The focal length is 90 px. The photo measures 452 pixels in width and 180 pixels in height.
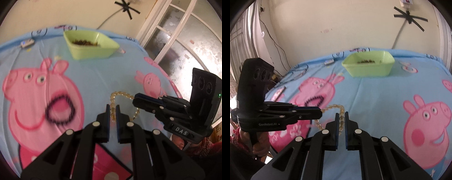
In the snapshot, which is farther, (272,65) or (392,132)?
(272,65)

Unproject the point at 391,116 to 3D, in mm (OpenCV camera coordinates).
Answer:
(97, 44, 141)

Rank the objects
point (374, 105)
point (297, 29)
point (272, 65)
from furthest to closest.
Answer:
point (272, 65)
point (297, 29)
point (374, 105)

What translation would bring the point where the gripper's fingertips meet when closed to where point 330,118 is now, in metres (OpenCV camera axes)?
(-0.026, 0.016, 0.052)

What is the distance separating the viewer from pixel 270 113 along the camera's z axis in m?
0.09

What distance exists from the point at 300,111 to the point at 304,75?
0.39 meters

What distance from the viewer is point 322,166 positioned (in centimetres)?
4.3

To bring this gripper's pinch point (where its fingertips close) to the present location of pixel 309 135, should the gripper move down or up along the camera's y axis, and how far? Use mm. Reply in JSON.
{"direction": "down", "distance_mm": 51}

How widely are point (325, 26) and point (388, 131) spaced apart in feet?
1.96

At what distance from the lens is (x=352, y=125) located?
8.8 centimetres

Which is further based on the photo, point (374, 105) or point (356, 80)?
point (356, 80)

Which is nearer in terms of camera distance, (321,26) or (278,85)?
(321,26)

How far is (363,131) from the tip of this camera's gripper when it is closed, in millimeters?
57

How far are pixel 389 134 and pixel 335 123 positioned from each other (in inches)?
3.91

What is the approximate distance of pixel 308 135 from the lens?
159mm

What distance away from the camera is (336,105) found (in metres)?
0.16

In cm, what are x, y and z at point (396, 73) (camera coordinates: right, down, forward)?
(18.9, -7.2, 24.3)

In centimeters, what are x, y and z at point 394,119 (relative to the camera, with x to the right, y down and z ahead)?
(10.1, 4.8, 13.4)

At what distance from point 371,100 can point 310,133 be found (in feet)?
0.51

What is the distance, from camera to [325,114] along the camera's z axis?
193mm

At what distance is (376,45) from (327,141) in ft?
1.65

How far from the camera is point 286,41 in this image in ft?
1.80

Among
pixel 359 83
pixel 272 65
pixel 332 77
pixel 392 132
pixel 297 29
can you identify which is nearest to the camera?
pixel 392 132

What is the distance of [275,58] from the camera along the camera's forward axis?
59.9cm

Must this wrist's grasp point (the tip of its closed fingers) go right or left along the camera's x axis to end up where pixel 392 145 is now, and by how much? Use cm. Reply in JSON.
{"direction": "right", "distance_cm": 4.2}

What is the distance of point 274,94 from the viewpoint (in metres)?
0.39

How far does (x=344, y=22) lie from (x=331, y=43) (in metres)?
0.17
